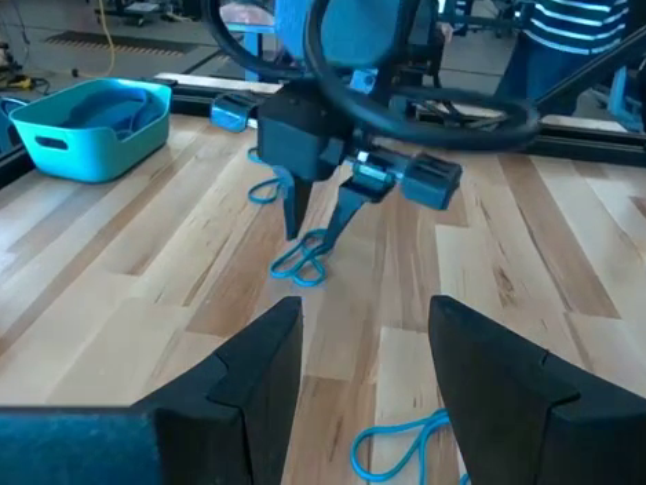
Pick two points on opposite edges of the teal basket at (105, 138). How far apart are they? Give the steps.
Real span ≈ 15.5 cm
Edge pixels: (31, 156), (170, 103)
Apparent span = √((170 − 31)² + (156 − 103)²) = 149 px
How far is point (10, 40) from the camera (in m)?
3.88
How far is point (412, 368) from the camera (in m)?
0.27
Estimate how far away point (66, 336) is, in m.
0.28
